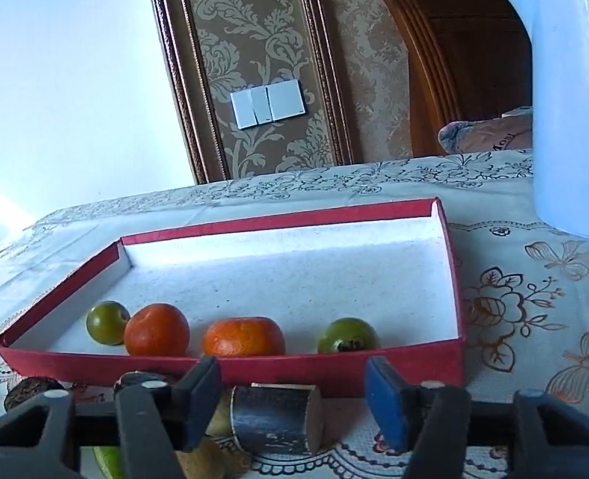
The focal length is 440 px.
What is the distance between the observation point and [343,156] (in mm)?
1178

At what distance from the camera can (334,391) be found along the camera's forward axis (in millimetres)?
217

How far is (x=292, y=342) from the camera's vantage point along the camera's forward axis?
0.895 ft

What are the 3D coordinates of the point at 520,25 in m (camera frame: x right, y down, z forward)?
(0.787, -0.755, 1.298)

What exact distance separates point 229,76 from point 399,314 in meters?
0.874

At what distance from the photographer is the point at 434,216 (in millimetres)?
356

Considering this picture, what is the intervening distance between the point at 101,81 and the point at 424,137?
0.882 meters

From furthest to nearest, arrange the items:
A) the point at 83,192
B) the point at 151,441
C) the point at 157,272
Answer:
the point at 83,192, the point at 157,272, the point at 151,441

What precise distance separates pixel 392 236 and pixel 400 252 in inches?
0.86

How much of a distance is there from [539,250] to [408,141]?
1.047 m

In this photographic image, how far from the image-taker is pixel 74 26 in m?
0.878

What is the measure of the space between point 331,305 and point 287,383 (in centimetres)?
9.4

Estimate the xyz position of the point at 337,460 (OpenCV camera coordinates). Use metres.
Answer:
(0.019, 0.098, 0.182)

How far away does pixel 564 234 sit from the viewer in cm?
32.7

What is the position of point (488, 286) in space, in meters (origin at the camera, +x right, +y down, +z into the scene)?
(0.133, 0.031, 0.286)

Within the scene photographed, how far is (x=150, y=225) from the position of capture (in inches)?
23.65

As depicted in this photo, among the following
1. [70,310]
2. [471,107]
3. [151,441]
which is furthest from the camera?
[471,107]

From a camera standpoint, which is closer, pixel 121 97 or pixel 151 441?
pixel 151 441

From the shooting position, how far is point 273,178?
2.275 feet

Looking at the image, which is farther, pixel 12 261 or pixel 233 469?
pixel 12 261

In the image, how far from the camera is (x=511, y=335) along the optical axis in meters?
0.233

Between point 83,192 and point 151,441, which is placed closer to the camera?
point 151,441

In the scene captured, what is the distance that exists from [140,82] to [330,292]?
849 mm
